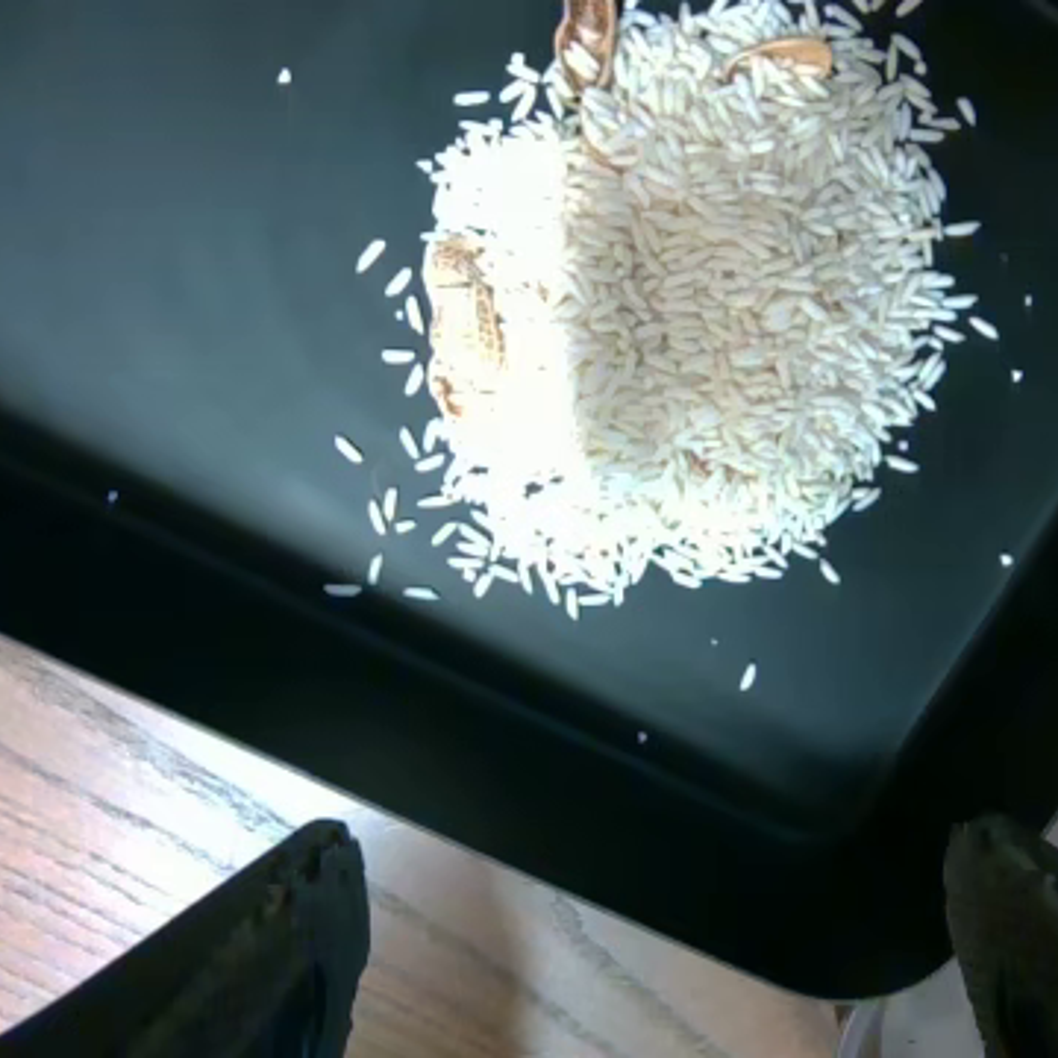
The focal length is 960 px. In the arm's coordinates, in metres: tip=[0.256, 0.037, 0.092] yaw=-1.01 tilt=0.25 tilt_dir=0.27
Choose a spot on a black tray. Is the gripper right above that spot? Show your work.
Black tray: at (45, 218)
Going straight down, the gripper lands at: (609, 592)
Error right in the picture ~ -0.102 m
Error up in the picture ~ 0.071 m
Picture right, in the arm's axes = (cos(yaw), sin(yaw)) = (cos(-1.01), sin(-1.01)) = (0.532, -0.847)
Picture up, in the arm's axes = (-sin(yaw), cos(yaw)) = (0.847, 0.532)
Move = error right * picture right + error up * picture up = -0.102 * (0.532, -0.847) + 0.071 * (0.847, 0.532) = (0.006, 0.124) m
Goal = tip + move = (0.256, 0.037) + (0.006, 0.124) = (0.262, 0.161) m
Distance to move = sqrt(0.006**2 + 0.124**2) = 0.124 m
Lined up (within 0.02 m)? 0.124 >= 0.02, so no
